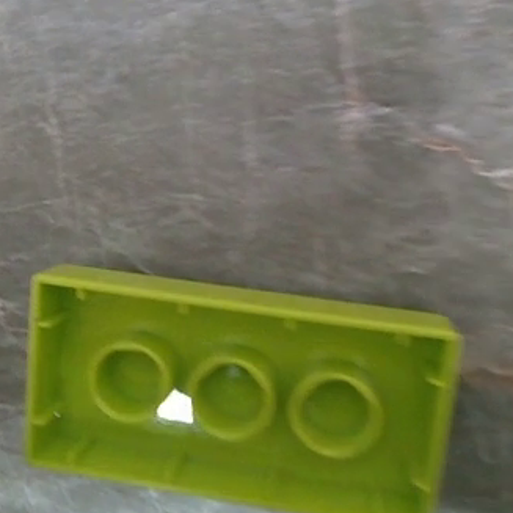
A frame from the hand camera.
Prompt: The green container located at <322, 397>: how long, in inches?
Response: 2.5 in

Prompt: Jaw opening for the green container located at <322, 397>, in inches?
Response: 1.3 in

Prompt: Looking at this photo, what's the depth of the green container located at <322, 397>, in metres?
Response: 0.094 m

